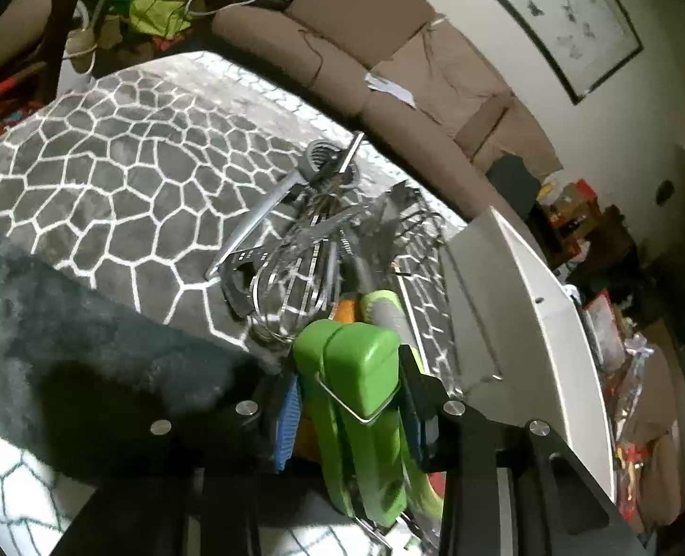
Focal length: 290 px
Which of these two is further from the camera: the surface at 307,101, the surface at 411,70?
the surface at 411,70
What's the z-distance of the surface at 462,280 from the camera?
approximately 32.6 cm
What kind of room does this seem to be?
A cluttered living room
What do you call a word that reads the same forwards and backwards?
A palindrome
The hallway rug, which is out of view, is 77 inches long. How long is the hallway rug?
77 inches
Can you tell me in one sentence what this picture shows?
A gripper holds a bright green-handled object above a pile of metal kitchen utensils, with a white box beside them and a brown sofa in the background.
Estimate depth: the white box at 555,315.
approximately 45.5 cm
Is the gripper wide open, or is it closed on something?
Closed on a green object
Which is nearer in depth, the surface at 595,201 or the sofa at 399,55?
the sofa at 399,55
